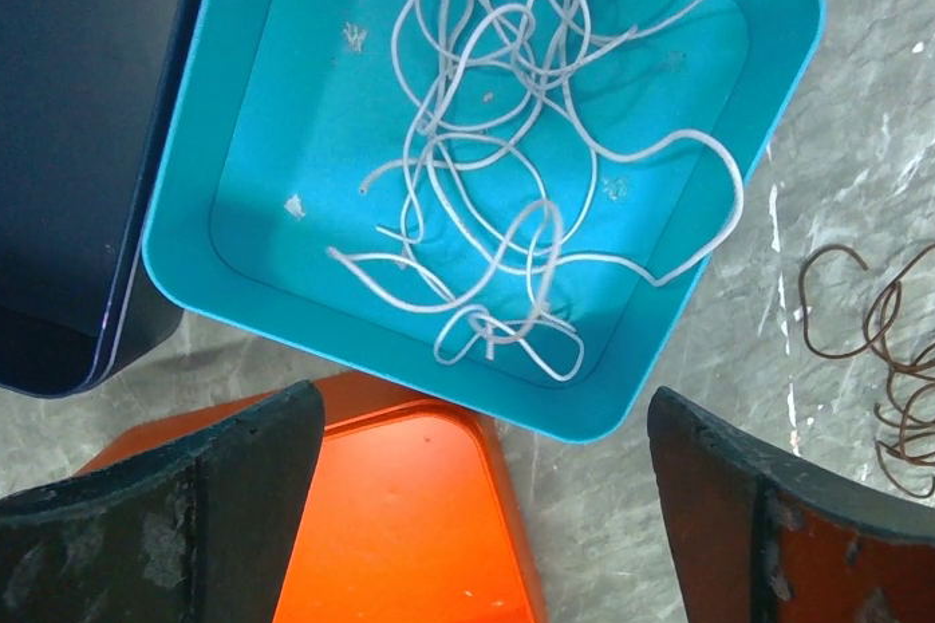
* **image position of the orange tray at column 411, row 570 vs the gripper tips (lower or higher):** lower
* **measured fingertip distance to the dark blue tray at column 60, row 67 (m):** 0.219
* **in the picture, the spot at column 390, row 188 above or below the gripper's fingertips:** above
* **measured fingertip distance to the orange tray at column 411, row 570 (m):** 0.199
